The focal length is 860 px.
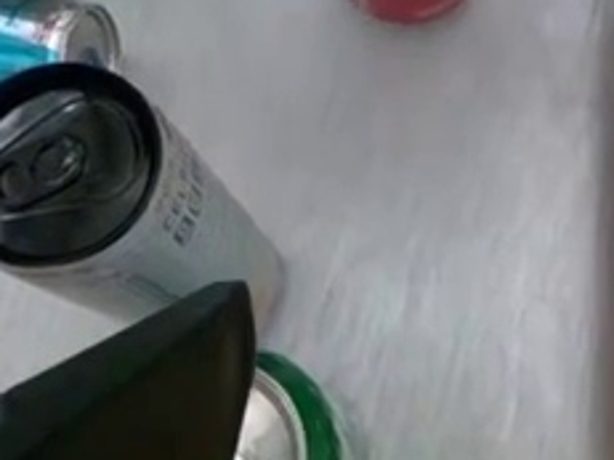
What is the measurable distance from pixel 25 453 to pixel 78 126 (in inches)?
6.66

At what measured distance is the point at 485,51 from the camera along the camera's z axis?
0.385 metres

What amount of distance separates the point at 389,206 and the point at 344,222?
21 millimetres

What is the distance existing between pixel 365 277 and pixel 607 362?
10.7cm

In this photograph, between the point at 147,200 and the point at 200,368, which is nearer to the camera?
the point at 200,368

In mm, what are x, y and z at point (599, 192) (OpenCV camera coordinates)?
(128, -16, 357)

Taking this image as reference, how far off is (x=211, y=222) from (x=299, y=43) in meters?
0.166

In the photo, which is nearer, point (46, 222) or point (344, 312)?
point (46, 222)

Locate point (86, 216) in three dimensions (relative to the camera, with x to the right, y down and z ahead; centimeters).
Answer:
(-5.2, -0.4, 22.4)

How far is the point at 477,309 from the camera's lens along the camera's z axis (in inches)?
13.92

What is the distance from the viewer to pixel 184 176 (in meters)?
0.238

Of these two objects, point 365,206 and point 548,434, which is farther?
point 365,206

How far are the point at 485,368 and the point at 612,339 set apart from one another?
0.179ft

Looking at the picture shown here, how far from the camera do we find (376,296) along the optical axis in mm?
363

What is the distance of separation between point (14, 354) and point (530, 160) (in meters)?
0.230

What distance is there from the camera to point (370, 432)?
0.349 m

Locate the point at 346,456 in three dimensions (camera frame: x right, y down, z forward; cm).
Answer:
(1.7, 8.9, 34.5)

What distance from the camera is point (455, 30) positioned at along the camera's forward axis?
39.1 centimetres

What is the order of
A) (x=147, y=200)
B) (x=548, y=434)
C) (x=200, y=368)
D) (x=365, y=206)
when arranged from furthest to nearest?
(x=365, y=206) → (x=548, y=434) → (x=147, y=200) → (x=200, y=368)

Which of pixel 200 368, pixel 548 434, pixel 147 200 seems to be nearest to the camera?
pixel 200 368

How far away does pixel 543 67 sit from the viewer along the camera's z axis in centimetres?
37.8

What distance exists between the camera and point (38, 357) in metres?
0.382

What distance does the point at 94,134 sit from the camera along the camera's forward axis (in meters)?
0.230
